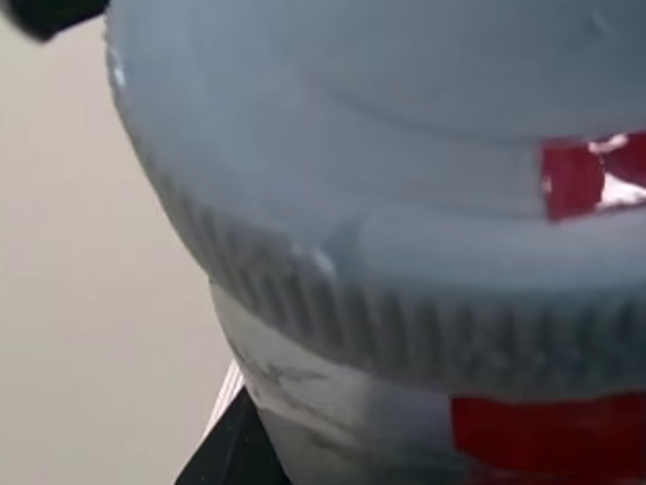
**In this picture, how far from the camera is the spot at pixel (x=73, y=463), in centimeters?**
27.7 centimeters.

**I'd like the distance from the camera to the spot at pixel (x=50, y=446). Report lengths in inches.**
11.1 inches.

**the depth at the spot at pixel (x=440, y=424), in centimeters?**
5.8 centimeters.

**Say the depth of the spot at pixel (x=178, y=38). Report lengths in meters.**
0.059 meters.

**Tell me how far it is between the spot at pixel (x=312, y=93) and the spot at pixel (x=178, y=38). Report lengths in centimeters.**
1.1 centimeters.

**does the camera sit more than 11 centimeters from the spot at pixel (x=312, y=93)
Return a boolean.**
False

